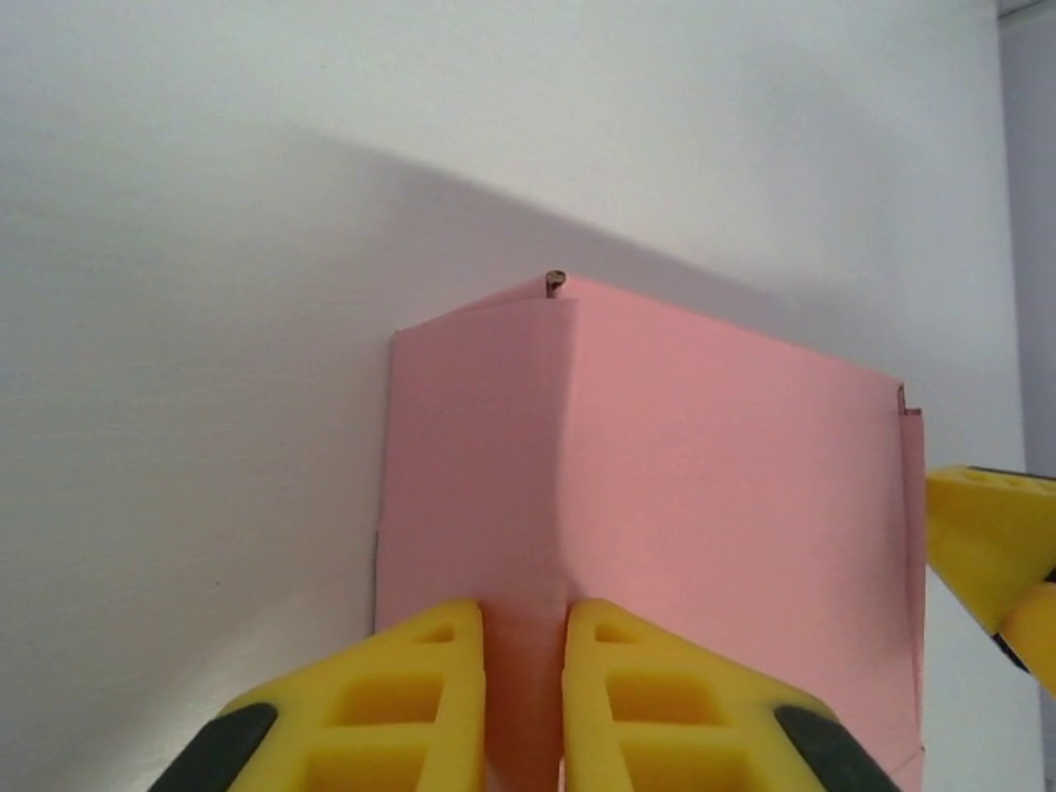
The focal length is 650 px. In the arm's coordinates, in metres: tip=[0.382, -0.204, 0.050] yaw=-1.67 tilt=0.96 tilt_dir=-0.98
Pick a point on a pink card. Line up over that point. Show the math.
Pink card: pixel (629, 449)
Going straight down, the gripper lands at: (397, 601)
Gap right in the picture ~ 0.019 m
Gap up in the picture ~ 0.026 m
Picture right, in the arm's axes = (cos(yaw), sin(yaw)) = (cos(-1.67), sin(-1.67)) = (-0.099, -0.995)
Picture up, in the arm's axes = (-sin(yaw), cos(yaw)) = (0.995, -0.099)
Move = gap right * picture right + gap up * picture up = 0.019 * (-0.099, -0.995) + 0.026 * (0.995, -0.099) = (0.024, -0.021) m
Target = tip + move = (0.382, -0.204) + (0.024, -0.021) = (0.406, -0.225) m
Length of the move = sqrt(0.024**2 + (-0.021)**2) = 0.032 m
Lined up already (within 0.02 m)? 0.032 >= 0.02, so no
